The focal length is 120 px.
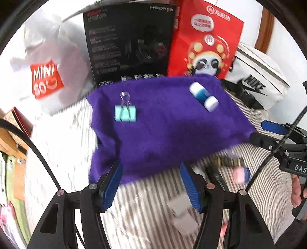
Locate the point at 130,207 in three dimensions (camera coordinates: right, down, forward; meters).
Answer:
(-0.032, 0.113, 0.151)

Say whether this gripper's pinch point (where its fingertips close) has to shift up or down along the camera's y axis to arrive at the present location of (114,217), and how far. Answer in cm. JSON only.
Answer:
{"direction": "down", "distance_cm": 9.5}

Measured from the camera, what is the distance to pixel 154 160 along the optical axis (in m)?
0.189

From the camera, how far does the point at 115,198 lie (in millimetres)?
157

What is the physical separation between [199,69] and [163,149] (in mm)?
265

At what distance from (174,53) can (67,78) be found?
0.266 meters

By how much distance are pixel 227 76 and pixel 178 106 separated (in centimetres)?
28.0

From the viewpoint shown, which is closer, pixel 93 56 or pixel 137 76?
pixel 93 56

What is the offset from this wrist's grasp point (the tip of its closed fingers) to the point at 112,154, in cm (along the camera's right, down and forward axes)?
(-6.0, -0.1, 4.2)

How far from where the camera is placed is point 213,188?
0.225 feet

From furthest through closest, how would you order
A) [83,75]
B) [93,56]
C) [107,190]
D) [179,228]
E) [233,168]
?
[83,75] > [93,56] > [233,168] > [179,228] > [107,190]

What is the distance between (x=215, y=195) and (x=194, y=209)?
12.2 cm

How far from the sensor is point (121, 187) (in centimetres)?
16.8

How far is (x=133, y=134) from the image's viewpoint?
216 mm

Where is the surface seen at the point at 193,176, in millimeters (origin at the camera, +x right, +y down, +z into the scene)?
(34, 36, 86)

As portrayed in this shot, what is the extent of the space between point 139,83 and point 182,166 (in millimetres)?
225

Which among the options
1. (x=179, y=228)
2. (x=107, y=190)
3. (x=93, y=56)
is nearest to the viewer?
(x=107, y=190)

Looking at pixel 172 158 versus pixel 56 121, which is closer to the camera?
pixel 172 158

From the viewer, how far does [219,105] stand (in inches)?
11.05

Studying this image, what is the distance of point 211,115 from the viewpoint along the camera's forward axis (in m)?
0.255

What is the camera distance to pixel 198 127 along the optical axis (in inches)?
9.22

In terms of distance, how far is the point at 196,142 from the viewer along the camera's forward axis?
0.213m

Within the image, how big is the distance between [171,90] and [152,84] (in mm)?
54

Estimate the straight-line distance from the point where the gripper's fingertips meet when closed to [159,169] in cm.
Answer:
4.1

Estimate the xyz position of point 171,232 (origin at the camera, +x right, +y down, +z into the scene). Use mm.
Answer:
(31, 151, 128)

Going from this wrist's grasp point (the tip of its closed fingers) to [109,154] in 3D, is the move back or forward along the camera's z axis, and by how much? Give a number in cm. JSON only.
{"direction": "forward", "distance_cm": 3.7}

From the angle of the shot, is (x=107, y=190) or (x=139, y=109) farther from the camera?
(x=139, y=109)
